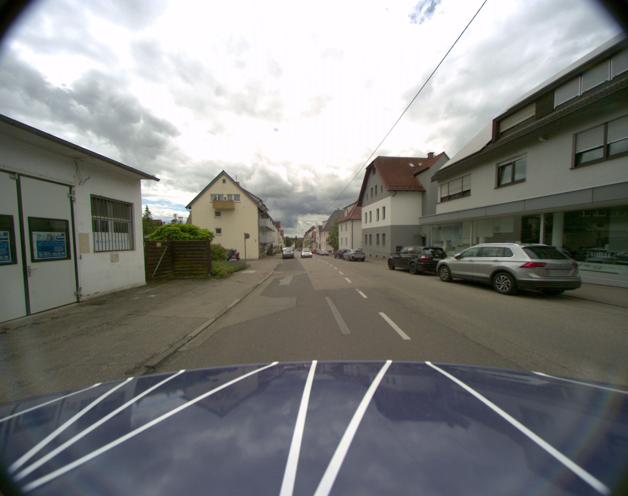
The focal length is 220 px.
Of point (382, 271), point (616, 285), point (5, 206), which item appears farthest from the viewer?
point (382, 271)

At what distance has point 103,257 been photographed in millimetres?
7149

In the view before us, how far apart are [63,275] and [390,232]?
80.7 feet

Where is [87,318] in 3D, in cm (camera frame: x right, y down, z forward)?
(-570, 170, 553)

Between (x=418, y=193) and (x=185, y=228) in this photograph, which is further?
(x=418, y=193)

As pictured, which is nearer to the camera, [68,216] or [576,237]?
[68,216]

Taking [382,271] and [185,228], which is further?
[382,271]

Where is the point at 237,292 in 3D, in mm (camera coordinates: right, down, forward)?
(-3002, 1644, 8524)

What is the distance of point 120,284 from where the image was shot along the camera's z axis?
7747 mm

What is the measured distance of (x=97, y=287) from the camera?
6.87m

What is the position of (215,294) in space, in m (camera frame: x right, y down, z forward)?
(-3.73, 1.63, 8.23)

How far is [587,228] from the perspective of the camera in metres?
14.5

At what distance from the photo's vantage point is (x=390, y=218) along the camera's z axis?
2482cm

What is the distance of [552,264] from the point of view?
6.20m

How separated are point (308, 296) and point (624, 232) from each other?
11.2 metres

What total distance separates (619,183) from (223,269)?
1663 centimetres

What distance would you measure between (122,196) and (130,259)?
2.27m

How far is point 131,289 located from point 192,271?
9.66 ft

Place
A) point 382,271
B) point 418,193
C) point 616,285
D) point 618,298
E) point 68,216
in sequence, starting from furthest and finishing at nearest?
point 418,193
point 382,271
point 616,285
point 618,298
point 68,216

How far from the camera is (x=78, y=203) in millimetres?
6319

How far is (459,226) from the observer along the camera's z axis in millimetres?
15497

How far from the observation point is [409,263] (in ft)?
42.2

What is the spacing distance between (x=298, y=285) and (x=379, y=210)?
21740 mm
